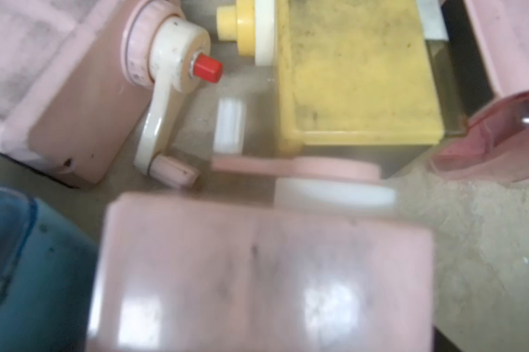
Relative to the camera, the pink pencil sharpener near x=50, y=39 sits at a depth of 3.7 inches.
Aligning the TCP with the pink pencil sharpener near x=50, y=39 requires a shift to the left.
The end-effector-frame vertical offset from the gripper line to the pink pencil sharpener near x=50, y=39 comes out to 2.9 inches up.
